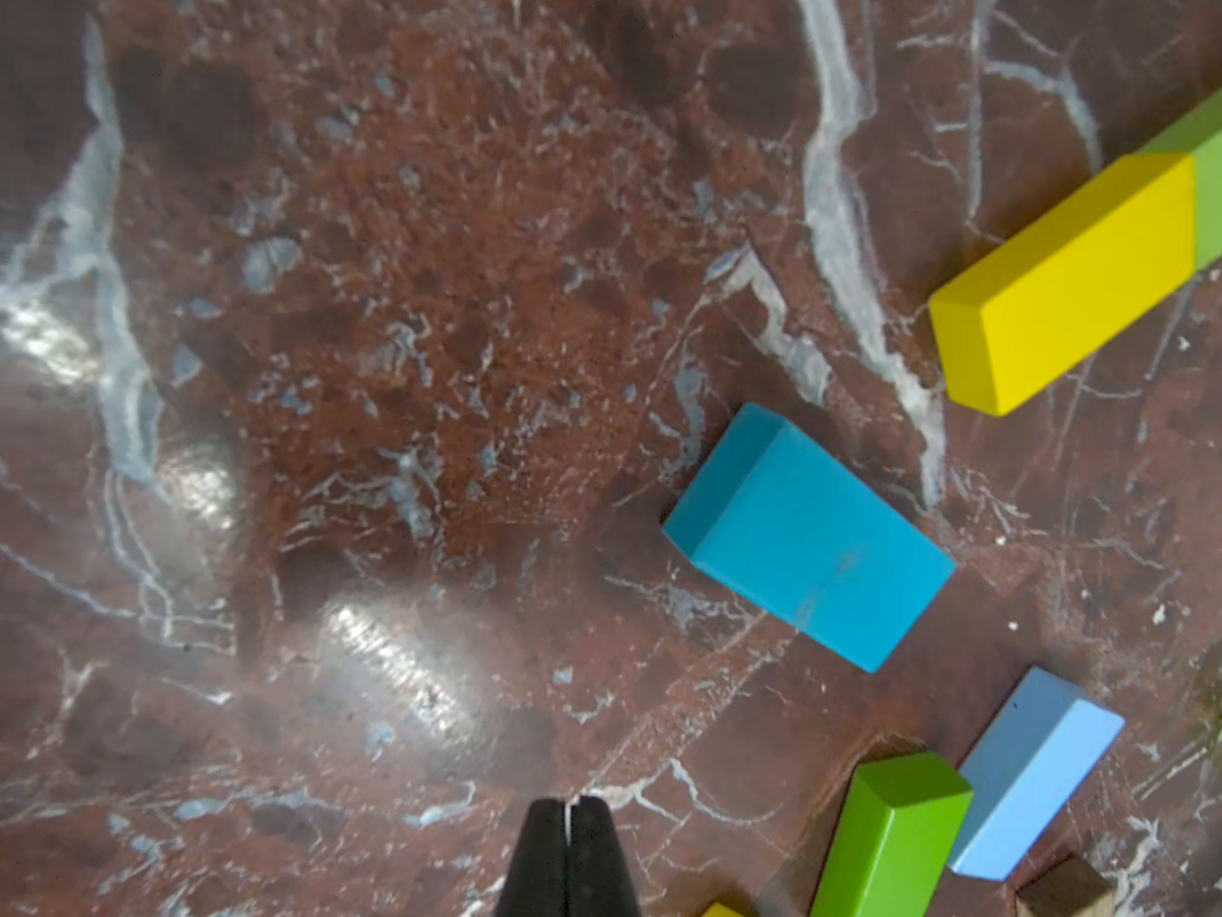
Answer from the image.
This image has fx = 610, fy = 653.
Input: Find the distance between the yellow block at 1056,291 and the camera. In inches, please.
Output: Along the camera's viewing axis, the yellow block at 1056,291 is 4.5 inches out.
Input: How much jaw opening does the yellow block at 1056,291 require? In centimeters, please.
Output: From the image, the width of the yellow block at 1056,291 is estimated at 2.8 centimeters.
